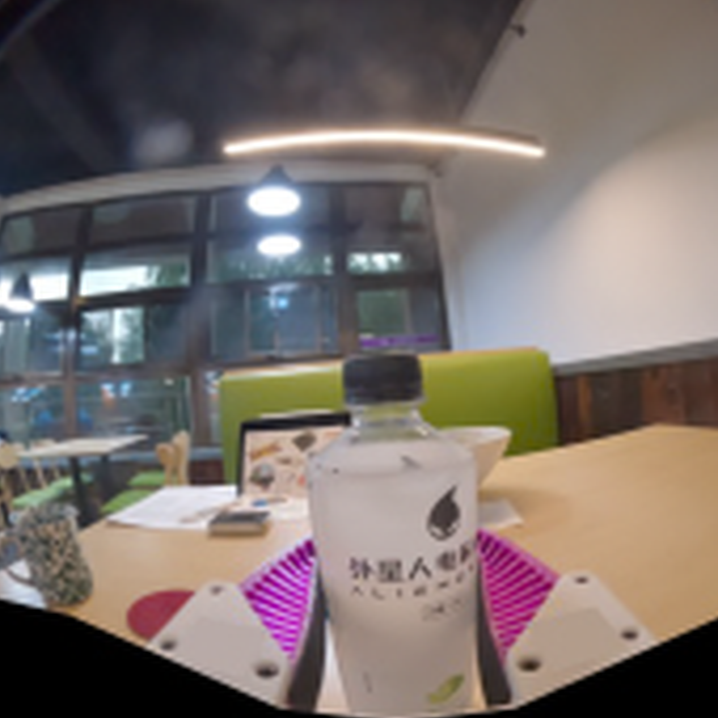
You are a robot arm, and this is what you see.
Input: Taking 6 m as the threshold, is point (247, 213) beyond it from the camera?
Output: no
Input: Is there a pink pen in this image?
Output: no
